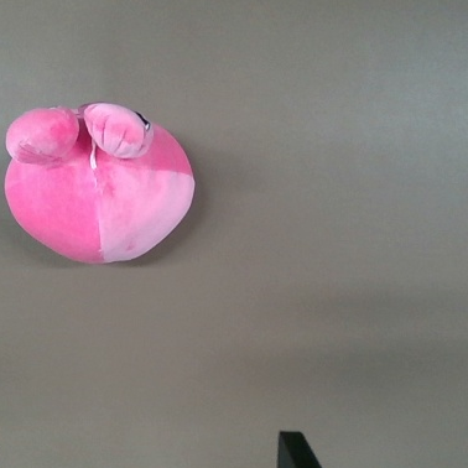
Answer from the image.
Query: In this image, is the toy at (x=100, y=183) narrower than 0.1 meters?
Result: No
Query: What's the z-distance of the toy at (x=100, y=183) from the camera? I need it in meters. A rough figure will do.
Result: Roughly 0.41 meters
